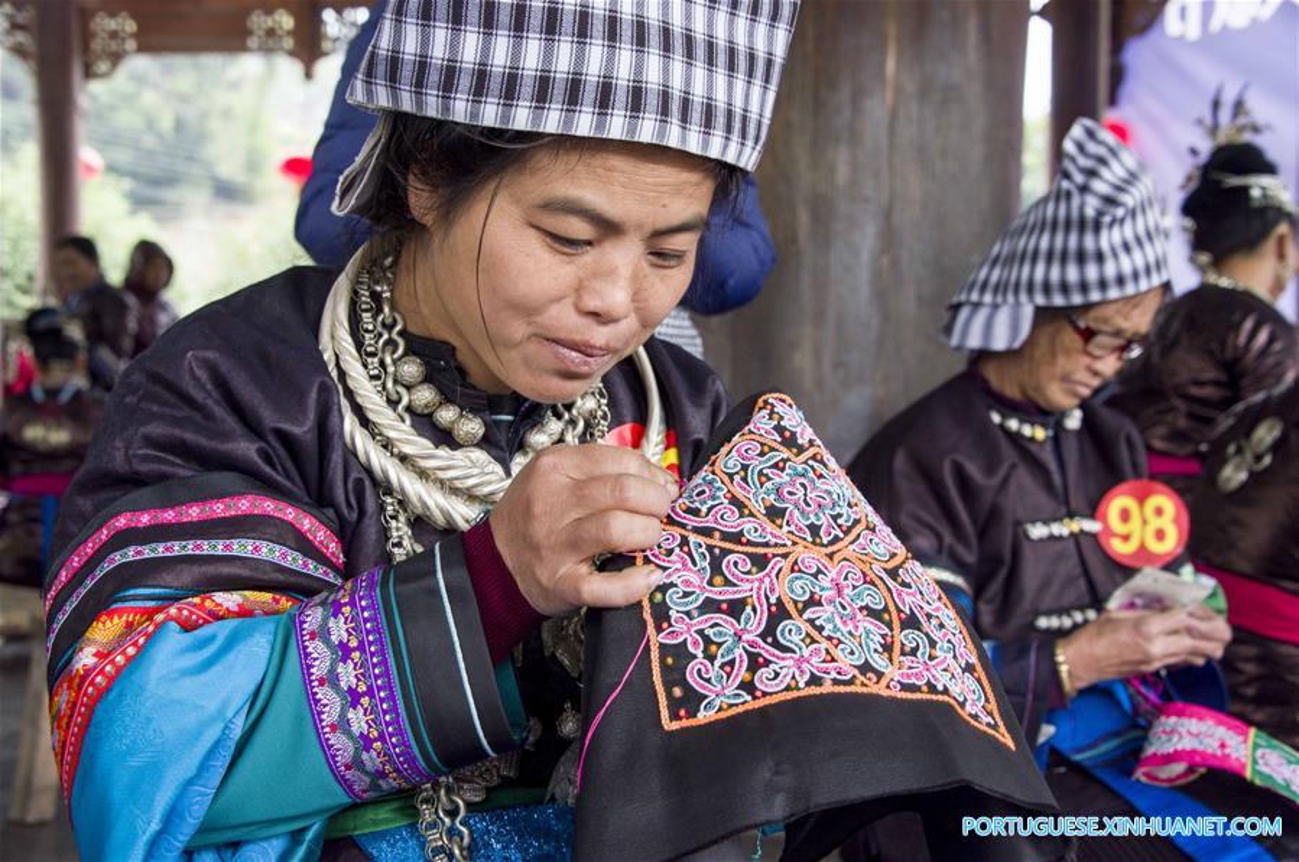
What's the number 98 badge at (1143, 523)'s width? Answer in centimeters. No need to be exact. Write numbers in words.
ten centimetres

Whats the length of the black and white plaid head wrap at (1068, 246)
Answer in centimeters. No need to be exact. Write numbers in words.
twenty-eight centimetres

Does the eyeglasses at (1106, 342) or the metal chain at (442, 822) sit farther from the camera?
the eyeglasses

In this picture, how far from the camera is the number 98 badge at (1143, 523)? Answer in centimeters. No need to be exact. Write numbers in words.
two hundred thirteen centimetres

